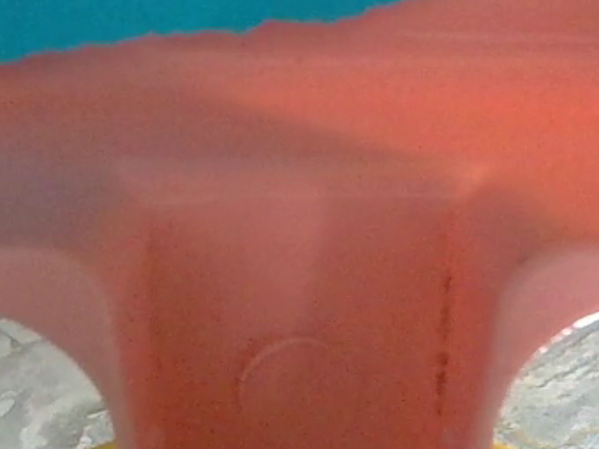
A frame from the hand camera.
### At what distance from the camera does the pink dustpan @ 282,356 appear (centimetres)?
Around 6 centimetres.

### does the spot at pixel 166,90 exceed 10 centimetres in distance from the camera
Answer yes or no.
no

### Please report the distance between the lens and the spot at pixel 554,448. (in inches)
It's 5 inches away.

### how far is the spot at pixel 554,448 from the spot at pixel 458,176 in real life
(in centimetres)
Roughly 8 centimetres in a straight line.

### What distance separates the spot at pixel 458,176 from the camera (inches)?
Estimated at 2 inches.

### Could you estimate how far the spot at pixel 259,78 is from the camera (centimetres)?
It's 6 centimetres away.

